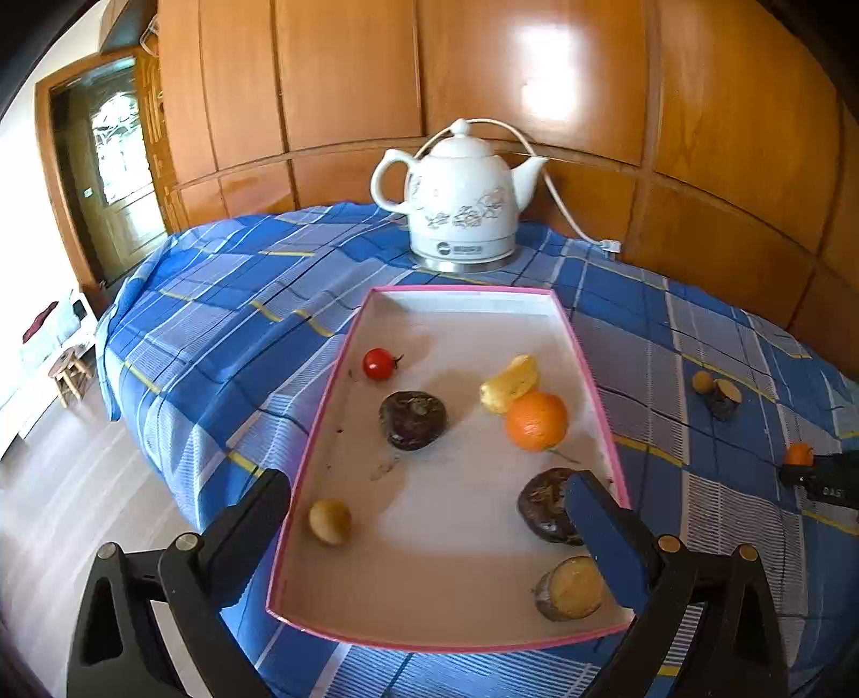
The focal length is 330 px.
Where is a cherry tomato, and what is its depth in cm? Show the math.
Position in the image: (378, 364)
Endpoints: (364, 356), (393, 374)
Size in pixels = sqrt((393 - 364)^2 + (374 - 356)^2) = 34 px
Actual size: about 2.7 cm
Depth = focal length * actual size / size in pixels = 330 * 2.7 / 34 = 26.2 cm
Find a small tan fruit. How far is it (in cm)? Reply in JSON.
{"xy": [329, 521], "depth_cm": 15.8}
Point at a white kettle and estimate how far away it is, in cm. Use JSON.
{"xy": [461, 198], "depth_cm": 34.0}
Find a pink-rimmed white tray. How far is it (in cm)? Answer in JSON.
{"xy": [333, 397], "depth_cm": 23.1}
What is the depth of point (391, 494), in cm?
19.3
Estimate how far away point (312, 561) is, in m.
0.16
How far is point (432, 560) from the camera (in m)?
0.16
